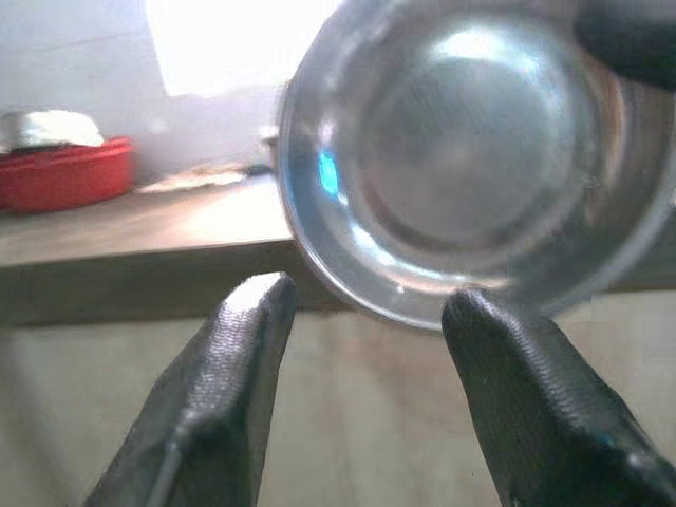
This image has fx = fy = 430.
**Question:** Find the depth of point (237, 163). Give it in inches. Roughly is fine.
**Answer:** About 41 inches

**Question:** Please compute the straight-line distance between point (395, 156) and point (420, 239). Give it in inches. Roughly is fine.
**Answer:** About 2 inches

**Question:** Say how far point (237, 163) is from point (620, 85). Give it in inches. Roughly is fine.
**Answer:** About 37 inches

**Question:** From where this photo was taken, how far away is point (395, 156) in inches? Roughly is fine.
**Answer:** About 10 inches

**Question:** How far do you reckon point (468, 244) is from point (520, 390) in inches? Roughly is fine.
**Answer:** About 7 inches

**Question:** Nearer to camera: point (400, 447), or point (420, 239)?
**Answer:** Point (420, 239)

